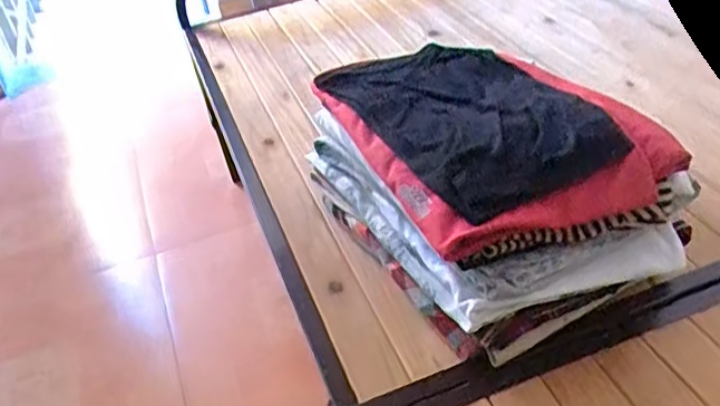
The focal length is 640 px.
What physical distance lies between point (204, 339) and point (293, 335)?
0.233m

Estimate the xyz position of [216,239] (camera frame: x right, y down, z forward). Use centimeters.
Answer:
(-29.6, 7.5, 132.0)

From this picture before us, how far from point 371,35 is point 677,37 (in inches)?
19.76

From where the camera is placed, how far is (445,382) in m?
0.547

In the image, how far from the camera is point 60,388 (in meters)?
1.092

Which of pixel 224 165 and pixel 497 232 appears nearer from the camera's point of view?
pixel 497 232

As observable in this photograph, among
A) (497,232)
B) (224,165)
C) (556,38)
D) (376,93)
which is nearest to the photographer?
(497,232)

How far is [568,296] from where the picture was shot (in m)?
0.529

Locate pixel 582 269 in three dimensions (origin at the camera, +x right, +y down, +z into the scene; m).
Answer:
(0.183, 0.054, 0.525)

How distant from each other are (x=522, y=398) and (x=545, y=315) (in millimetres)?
71

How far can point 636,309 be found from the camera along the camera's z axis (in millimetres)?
590

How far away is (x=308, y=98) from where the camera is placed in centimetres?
111.6

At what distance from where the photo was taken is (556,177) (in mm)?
510

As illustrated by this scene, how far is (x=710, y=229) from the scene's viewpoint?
0.706m

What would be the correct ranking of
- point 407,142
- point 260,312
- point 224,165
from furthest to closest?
point 224,165 → point 260,312 → point 407,142

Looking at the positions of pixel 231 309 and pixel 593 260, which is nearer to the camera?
pixel 593 260

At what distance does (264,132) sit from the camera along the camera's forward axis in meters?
0.882

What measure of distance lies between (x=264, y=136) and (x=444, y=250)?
482mm

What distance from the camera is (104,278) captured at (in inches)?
51.36

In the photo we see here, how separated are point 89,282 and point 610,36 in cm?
109.1

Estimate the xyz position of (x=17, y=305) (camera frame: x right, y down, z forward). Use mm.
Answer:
(-714, 213, 1333)

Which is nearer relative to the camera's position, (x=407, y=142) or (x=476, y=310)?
(x=476, y=310)

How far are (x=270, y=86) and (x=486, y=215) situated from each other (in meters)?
1.025
